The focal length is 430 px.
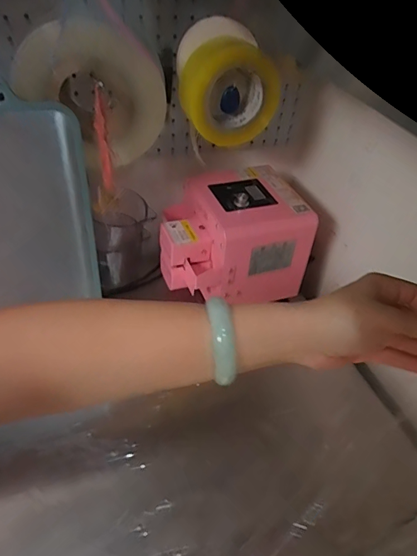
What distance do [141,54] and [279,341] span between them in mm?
385

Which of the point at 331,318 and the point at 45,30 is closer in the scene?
the point at 331,318

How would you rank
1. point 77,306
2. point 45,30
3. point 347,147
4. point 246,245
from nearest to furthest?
point 77,306
point 45,30
point 246,245
point 347,147

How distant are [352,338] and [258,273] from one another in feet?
1.342

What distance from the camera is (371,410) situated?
657 millimetres

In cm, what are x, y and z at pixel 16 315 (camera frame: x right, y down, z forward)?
(-12.0, 2.3, 27.0)

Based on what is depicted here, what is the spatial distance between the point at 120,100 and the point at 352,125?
39.7 cm

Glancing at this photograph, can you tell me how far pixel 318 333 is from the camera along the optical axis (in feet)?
0.973

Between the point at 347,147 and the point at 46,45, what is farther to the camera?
the point at 347,147

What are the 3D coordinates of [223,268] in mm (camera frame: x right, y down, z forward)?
(24, -14, 670)

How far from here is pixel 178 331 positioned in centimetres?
29.5

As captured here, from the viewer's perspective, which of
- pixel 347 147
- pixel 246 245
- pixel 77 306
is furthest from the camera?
pixel 347 147

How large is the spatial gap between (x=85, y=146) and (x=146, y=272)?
299 mm

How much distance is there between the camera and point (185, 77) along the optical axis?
1.799 ft

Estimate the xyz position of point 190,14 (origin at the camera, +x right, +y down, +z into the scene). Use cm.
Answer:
(-2.6, -37.8, 62.0)

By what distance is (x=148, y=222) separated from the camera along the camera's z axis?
2.455 ft

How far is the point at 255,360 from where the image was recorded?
0.303 meters

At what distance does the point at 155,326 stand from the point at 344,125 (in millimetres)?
601

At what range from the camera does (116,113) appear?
1.819 feet

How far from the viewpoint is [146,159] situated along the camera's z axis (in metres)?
0.755

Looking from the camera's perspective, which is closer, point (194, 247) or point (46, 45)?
point (46, 45)

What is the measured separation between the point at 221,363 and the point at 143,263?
532mm

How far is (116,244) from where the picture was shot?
2.441 ft
